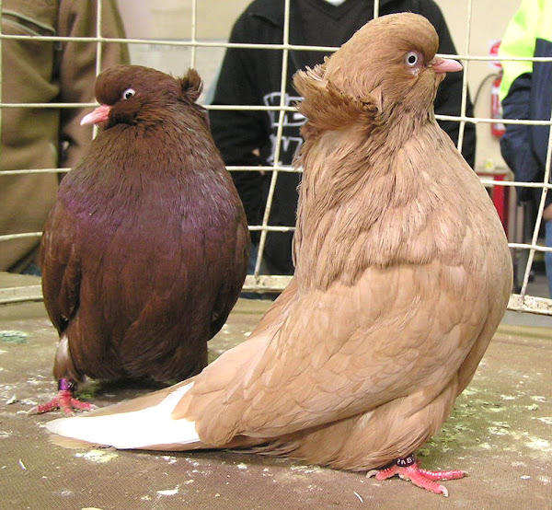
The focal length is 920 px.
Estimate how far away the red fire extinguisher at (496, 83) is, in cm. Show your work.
Edges: (496, 40), (497, 139)
Real size ≈ 18.1 cm
Size in the image = √((497 − 496)² + (139 − 40)²) = 99 px
Depth = focal length × real size / size in the image = 920 × 18.1 / 99 = 168.2 cm
